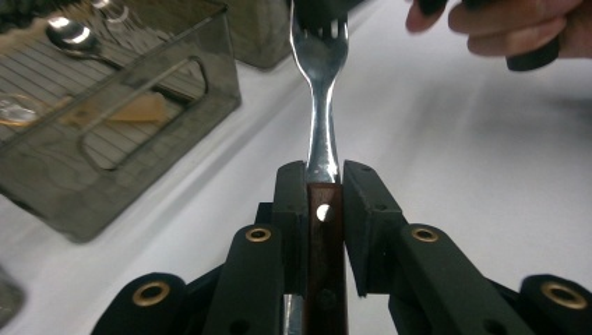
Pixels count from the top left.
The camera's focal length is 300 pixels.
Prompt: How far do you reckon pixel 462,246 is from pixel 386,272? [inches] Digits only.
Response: 4.7

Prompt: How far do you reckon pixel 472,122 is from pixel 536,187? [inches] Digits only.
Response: 2.5

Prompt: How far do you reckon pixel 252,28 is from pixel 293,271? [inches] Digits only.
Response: 8.5

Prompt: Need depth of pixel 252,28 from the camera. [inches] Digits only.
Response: 9.5

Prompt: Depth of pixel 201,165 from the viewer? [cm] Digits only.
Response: 20.7

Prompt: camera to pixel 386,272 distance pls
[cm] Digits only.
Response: 7.8

